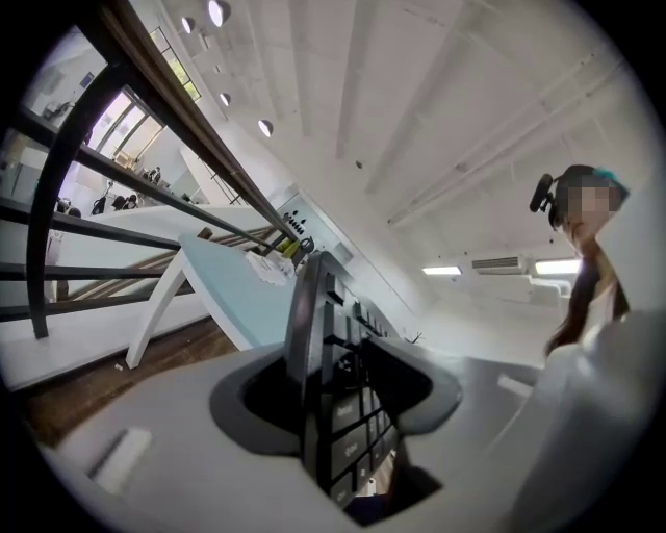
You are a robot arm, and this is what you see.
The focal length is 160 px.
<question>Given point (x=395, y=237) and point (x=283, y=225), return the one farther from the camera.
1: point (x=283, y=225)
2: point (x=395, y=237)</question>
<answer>2</answer>
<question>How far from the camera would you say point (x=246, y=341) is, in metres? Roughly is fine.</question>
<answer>0.3 m</answer>
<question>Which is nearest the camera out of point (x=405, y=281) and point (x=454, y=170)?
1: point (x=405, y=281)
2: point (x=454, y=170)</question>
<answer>2</answer>
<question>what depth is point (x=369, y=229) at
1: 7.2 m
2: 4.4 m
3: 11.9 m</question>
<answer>2</answer>
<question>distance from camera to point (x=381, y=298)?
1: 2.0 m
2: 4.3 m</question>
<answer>2</answer>
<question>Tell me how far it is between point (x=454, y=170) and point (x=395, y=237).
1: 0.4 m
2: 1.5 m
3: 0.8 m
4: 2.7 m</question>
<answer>4</answer>
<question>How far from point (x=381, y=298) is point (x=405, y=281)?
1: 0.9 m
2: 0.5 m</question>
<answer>1</answer>
